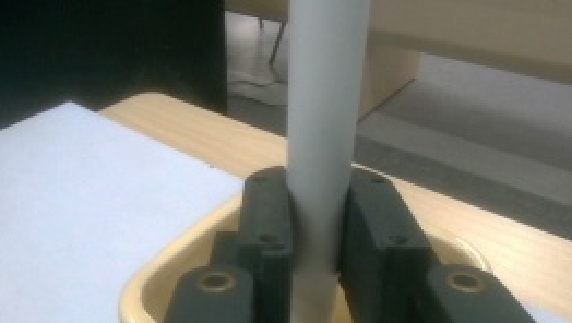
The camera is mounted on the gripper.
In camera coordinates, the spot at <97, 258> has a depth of 29 centimetres.
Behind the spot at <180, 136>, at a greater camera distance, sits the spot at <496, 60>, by 102 centimetres.
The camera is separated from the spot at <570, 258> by 32 centimetres.
